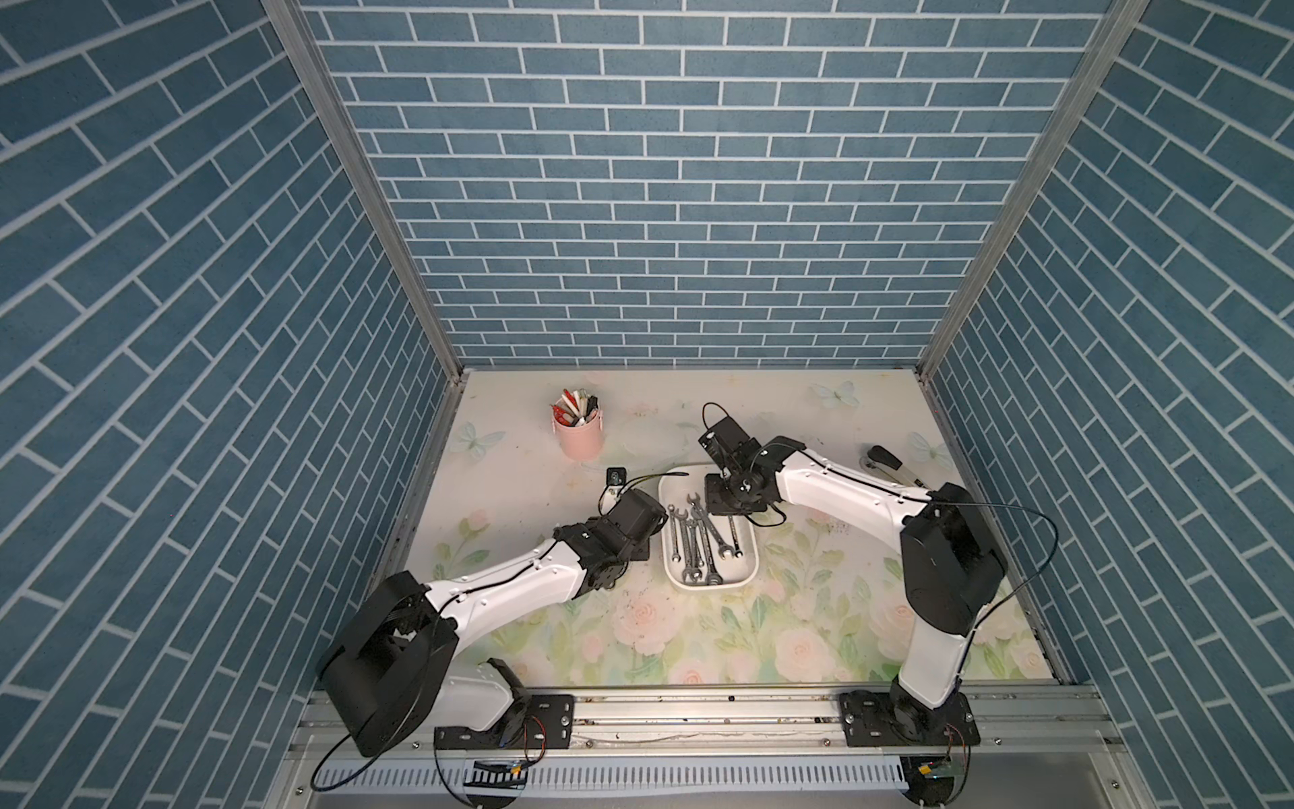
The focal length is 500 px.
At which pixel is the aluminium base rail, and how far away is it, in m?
(714, 716), 0.766 m
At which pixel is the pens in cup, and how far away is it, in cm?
(577, 407), 103.2 cm
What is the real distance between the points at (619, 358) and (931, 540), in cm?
90.1
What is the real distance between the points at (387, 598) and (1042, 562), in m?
1.032
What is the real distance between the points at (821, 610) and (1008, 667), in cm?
30.3
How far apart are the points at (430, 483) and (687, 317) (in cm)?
66.5
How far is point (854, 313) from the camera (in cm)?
114.1
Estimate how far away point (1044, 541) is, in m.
0.891
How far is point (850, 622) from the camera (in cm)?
85.5
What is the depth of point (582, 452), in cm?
106.5
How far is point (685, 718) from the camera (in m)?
0.766
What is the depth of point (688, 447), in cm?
108.6
